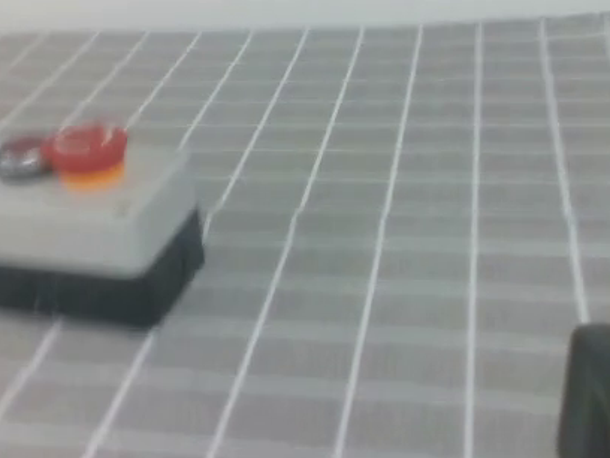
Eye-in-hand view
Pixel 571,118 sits 58 cm from the camera.
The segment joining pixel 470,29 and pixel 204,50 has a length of 22 cm.
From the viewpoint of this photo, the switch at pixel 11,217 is 40 cm away.
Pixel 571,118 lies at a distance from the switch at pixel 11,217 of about 36 cm.
